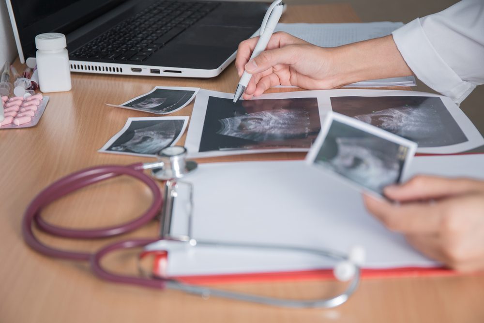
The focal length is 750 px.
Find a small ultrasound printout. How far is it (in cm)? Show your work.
Location: (361, 154)
Opposite edges: (315, 141), (407, 166)
Span in the image = sqrt((407 - 315)**2 + (166 - 141)**2) = 95 px
Actual span ~ 8.7 cm
Depth = focal length * actual span / span in the image = 750 * 8.7 / 95 = 68.7 cm
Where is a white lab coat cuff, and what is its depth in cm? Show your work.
Location: (429, 62)
Opposite edges: (398, 28), (463, 99)
Span in the image = sqrt((463 - 398)**2 + (99 - 28)**2) = 96 px
Actual span ~ 13.3 cm
Depth = focal length * actual span / span in the image = 750 * 13.3 / 96 = 103.9 cm
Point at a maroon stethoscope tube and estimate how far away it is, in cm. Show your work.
Location: (84, 234)
Opposite edges: (22, 233), (155, 182)
Span in the image = sqrt((155 - 22)**2 + (233 - 182)**2) = 142 px
Actual span ~ 13.6 cm
Depth = focal length * actual span / span in the image = 750 * 13.6 / 142 = 71.8 cm
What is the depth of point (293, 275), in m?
0.644
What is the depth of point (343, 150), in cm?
68.5
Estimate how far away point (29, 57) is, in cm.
110.1
